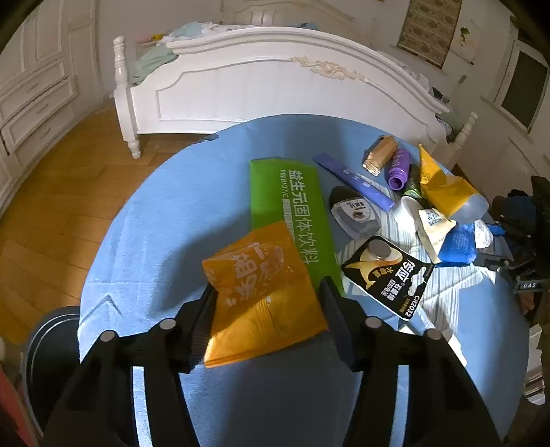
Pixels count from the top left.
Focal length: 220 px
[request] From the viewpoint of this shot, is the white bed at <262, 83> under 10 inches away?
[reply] no
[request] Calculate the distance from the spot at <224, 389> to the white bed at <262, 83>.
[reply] Roughly 38.8 inches.
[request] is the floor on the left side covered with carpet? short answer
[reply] no, it's bare wood
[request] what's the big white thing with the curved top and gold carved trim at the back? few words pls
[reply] a bed's headboard or footboard
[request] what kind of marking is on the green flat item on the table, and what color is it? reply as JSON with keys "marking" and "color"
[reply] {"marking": "printed characters", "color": "white"}
